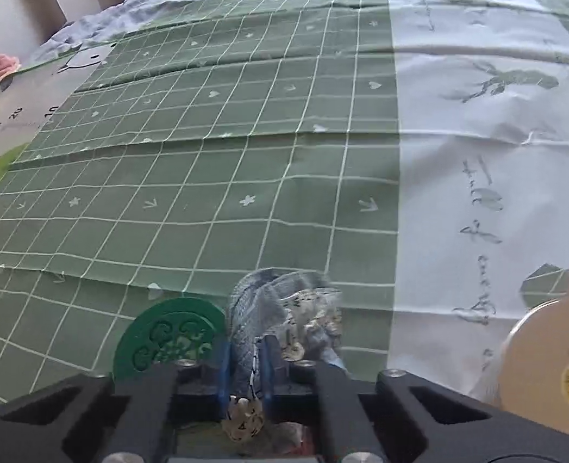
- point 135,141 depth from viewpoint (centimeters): 46
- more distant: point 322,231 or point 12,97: point 12,97
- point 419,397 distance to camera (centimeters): 8
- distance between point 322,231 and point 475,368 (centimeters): 15
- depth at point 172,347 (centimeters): 18
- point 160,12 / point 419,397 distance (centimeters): 101
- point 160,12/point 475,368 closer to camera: point 475,368
